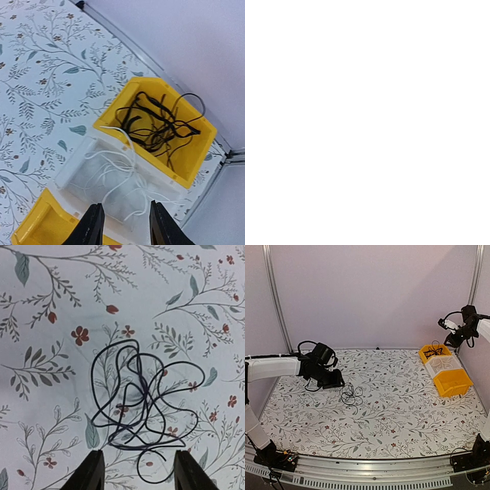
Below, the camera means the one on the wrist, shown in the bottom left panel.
Relative to the camera, the surface at 180,336 sits at a depth of 20.6 centimeters.
The Euclidean distance from the surface at 114,411 to the surface at 180,268 measures 17.5 centimeters.
The straight-line distance between the surface at 199,385 and the surface at 167,312 is 8.9 centimeters.
Looking through the camera, the surface at 180,316 is about 20.6 centimeters away.
The surface at 87,486 is at a depth of 7.2 centimeters.
The z-distance from the camera to the surface at 199,385 is 21.3 centimeters.
The distance from the camera to the surface at 114,411 is 18.7 centimeters.
